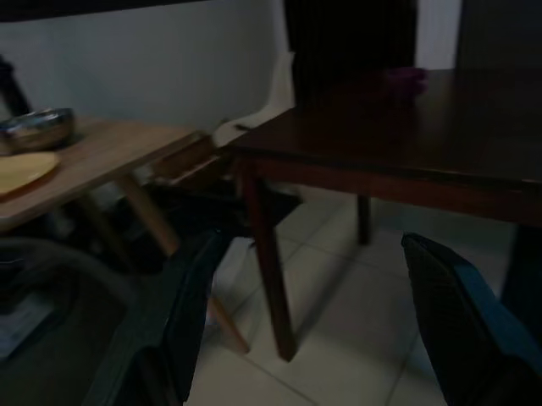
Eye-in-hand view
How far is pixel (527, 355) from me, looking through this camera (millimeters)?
About 64 millimeters.
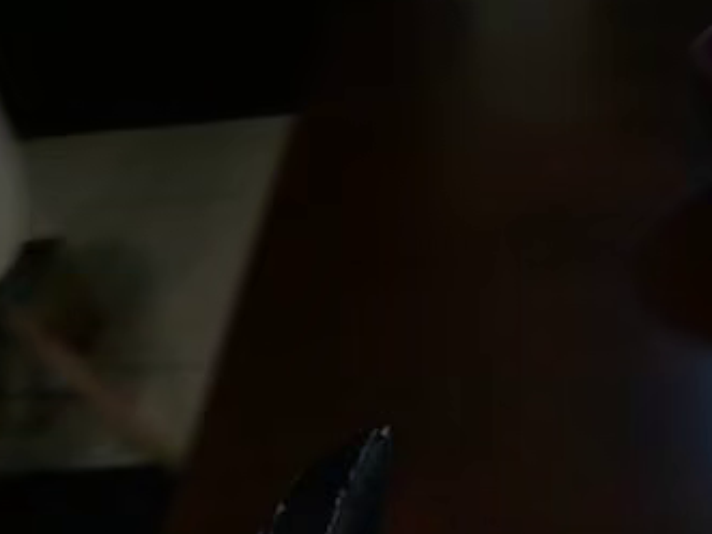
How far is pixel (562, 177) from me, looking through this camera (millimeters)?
About 393 millimeters.
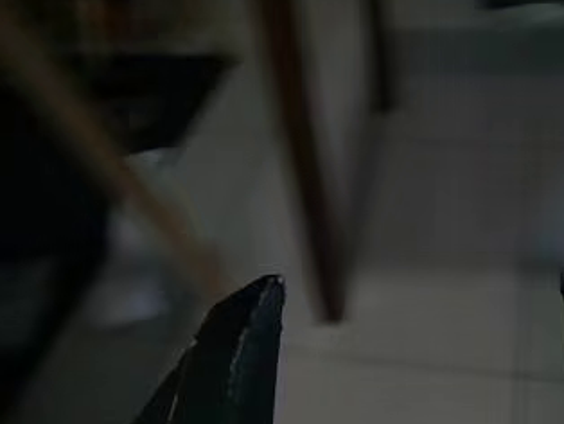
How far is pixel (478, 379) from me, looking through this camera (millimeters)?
About 911 millimeters.
